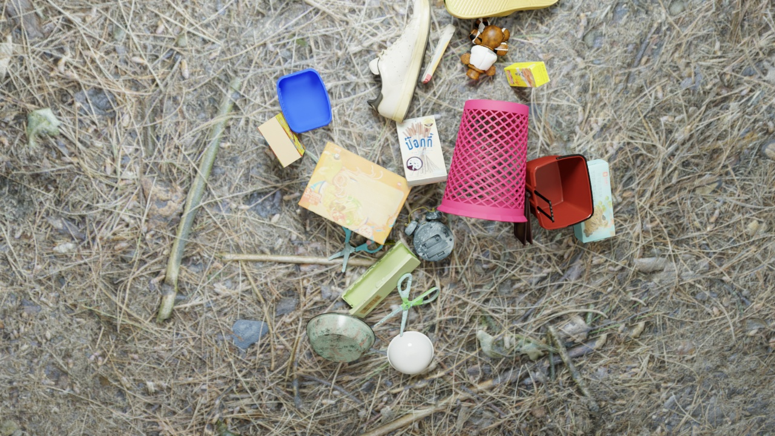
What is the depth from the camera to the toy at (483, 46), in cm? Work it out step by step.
Opposite edges: (496, 26), (470, 78)
True size across the view ≈ 11.8 cm
Size in the image = √((496 − 470)² + (78 − 26)²) = 58 px
Focal length ≈ 560 px
Depth = focal length × true size / size in the image = 560 × 11.8 / 58 = 113.9 cm
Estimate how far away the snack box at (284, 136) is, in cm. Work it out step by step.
Opposite edges: (268, 119), (295, 160)
True size across the view ≈ 9.7 cm
Size in the image = √((295 − 268)² + (160 − 119)²) = 49 px
Depth = focal length × true size / size in the image = 560 × 9.7 / 49 = 110.9 cm
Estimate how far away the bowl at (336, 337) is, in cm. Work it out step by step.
Opposite edges: (308, 337), (375, 337)
True size across the view ≈ 14.9 cm
Size in the image = 375 − 308 = 67 px
Depth = focal length × true size / size in the image = 560 × 14.9 / 67 = 124.5 cm
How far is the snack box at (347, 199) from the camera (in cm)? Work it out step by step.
Opposite edges: (312, 174), (398, 215)
True size across the view ≈ 20.0 cm
Size in the image = √((398 − 312)² + (215 − 174)²) = 95 px
Depth = focal length × true size / size in the image = 560 × 20.0 / 95 = 117.9 cm
